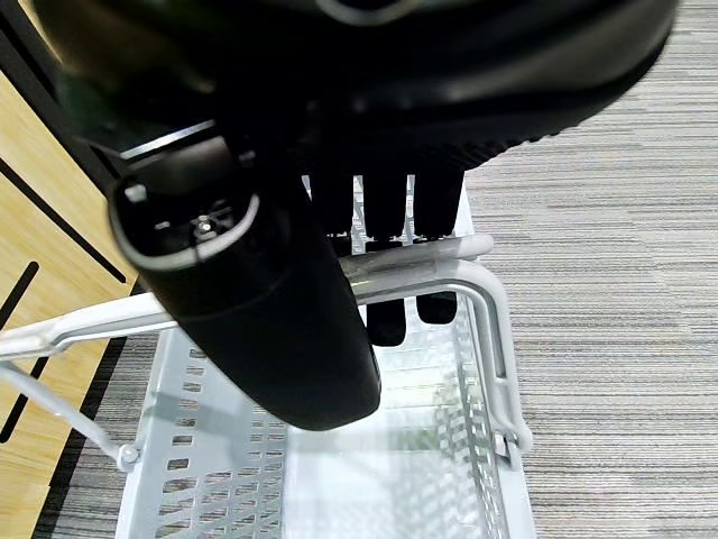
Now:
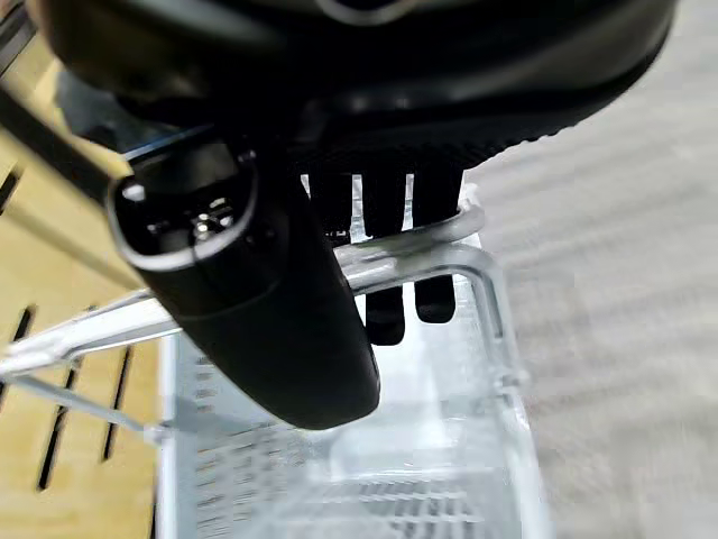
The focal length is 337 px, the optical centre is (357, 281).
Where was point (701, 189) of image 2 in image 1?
[699, 332]
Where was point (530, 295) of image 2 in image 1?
[517, 386]
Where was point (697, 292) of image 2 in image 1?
[674, 433]
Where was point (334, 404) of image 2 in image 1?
on the gripper
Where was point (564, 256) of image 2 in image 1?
[559, 357]
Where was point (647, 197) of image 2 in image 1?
[649, 323]
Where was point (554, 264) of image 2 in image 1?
[548, 362]
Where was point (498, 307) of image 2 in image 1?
moved
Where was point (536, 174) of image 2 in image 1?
[550, 265]
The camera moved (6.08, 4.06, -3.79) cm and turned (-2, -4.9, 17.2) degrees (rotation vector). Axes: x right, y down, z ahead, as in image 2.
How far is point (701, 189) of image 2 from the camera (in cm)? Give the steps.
In image 1: (699, 332)
Lens distortion: small
With the camera's turn undone = (699, 332) rotated by (2, 4.9, -17.2) degrees = (761, 207)
Shift in x = 761 - 701 = 60 px
Pixels from centre = 761 - 357 = 404 px
Depth = (focal length × move right - pixels from centre × move ahead) / shift = (337 × 6.08 - 404 × (-3.79)) / 60 = (2048.96 - (-1531.16)) / 60 = 3580.12 / 60 = 59.7 cm
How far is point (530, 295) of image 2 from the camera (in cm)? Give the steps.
In image 1: (517, 386)
Lens distortion: small
With the camera's turn undone = (517, 386) rotated by (2, 4.9, -17.2) degrees = (576, 320)
Shift in x = 576 - 530 = 46 px
Pixels from centre = 576 - 357 = 219 px
Depth = (focal length × move right - pixels from centre × move ahead) / shift = (337 × 6.08 - 219 × (-3.79)) / 46 = (2048.96 - (-830.01)) / 46 = 2878.97 / 46 = 62.6 cm
